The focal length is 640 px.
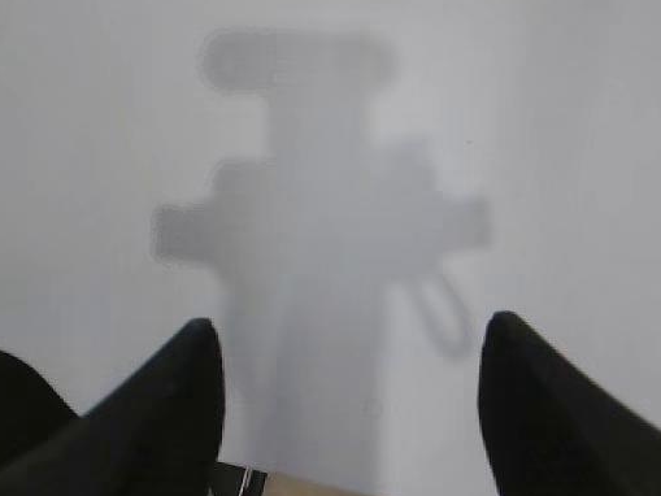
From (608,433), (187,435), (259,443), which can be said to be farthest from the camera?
(259,443)

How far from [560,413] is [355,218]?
0.21 meters

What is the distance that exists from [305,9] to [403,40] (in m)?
0.05

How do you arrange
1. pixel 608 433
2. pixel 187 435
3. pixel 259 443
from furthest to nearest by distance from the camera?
1. pixel 259 443
2. pixel 187 435
3. pixel 608 433

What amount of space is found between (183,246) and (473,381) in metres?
0.14

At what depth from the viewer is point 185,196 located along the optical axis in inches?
11.37

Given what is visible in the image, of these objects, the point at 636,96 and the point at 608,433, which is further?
the point at 636,96

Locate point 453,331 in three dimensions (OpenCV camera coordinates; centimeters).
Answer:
(5.6, 3.8, 28.6)

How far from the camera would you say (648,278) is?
0.952ft

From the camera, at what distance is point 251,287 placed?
28.6cm

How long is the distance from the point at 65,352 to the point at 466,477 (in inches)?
7.18

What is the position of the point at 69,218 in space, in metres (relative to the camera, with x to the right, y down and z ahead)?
(-0.114, -0.013, 0.287)

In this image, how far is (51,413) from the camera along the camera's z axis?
0.916 ft

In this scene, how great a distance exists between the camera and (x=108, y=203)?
288mm

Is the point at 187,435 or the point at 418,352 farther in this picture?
the point at 418,352

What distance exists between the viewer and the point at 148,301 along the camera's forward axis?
0.28 meters

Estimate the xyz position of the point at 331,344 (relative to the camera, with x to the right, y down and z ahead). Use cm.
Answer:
(0.1, 4.3, 28.5)

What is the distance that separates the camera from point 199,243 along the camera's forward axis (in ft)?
0.94

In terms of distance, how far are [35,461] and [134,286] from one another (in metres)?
0.21

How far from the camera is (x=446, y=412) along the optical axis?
28.4 centimetres

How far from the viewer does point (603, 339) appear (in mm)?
288

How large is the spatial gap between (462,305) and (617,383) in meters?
0.08

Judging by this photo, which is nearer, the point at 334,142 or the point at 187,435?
the point at 187,435
